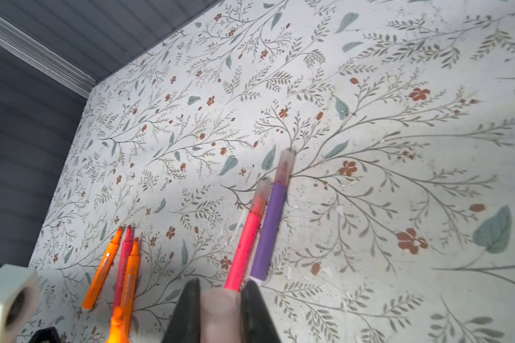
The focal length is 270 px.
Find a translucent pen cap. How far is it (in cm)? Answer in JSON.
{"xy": [264, 185], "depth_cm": 30.6}
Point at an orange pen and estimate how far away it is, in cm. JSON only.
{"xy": [102, 273], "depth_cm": 41.5}
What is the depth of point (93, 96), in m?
0.793
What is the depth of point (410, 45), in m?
0.272
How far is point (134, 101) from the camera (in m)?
0.610
